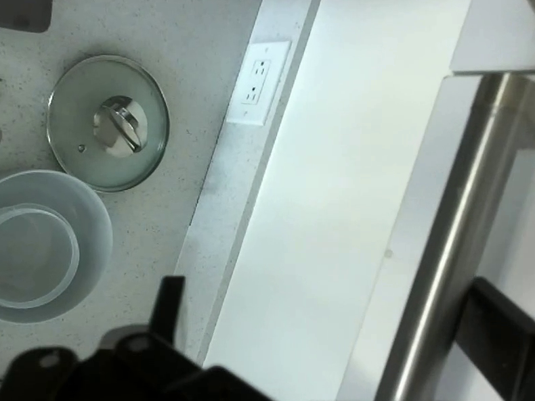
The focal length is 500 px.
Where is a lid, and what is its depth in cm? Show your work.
Location: (106, 103)
Opposite edges: (54, 89), (162, 155)
Apparent size = √((162 − 54)² + (155 − 89)²) = 127 px
Real size ≈ 16.8 cm
Depth = focal length × real size ÷ apparent size = 500 × 16.8 ÷ 127 = 66.1 cm
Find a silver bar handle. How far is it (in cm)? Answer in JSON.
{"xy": [515, 122], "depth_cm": 14.7}
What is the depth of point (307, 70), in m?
0.708
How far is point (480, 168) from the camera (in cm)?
14.8
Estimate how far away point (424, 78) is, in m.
0.572
